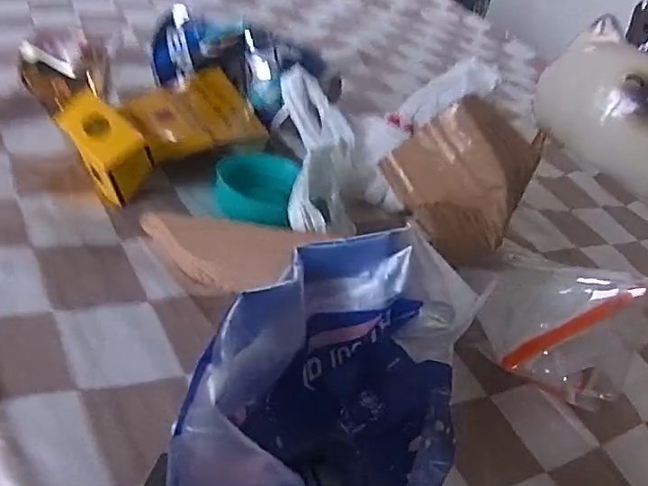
nearest to cam (the yellow box at pixel <108, 143>|the white cat-shaped ornament at pixel <623, 114>) = The yellow box
true width of the yellow box at pixel <108, 143> = 0.027 m
est. distance the yellow box at pixel <108, 143> to the white cat-shaped ornament at pixel <623, 114> = 0.401 m
